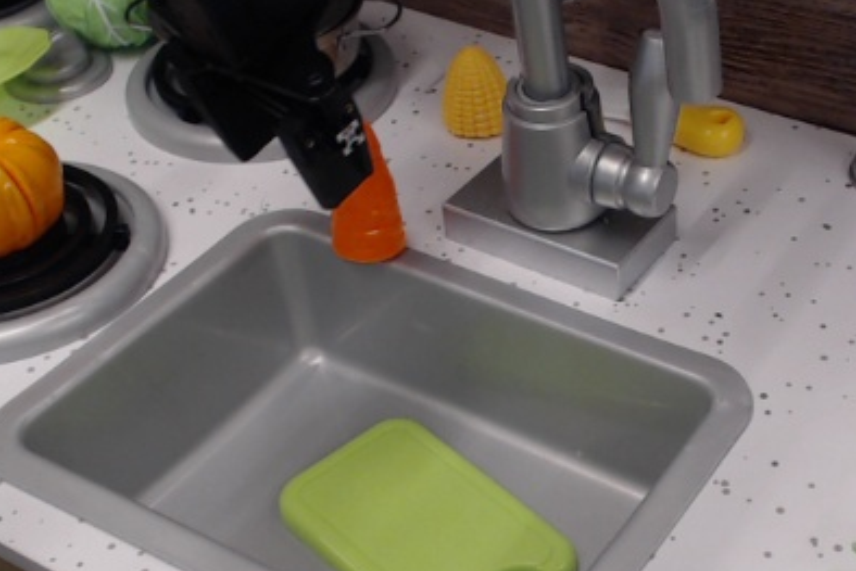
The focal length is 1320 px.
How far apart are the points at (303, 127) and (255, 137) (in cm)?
8.3
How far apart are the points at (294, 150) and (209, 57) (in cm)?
4.4
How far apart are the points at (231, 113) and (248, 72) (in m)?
0.064
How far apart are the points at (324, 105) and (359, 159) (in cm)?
4.8
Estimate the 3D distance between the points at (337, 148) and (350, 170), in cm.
2.4
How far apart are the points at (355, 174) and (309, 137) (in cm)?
4.1
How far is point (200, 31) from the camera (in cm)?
46.9
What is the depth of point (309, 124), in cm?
47.5
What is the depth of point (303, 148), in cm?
48.2
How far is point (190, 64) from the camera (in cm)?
50.9
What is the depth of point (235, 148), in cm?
54.2
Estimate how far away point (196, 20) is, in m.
0.464
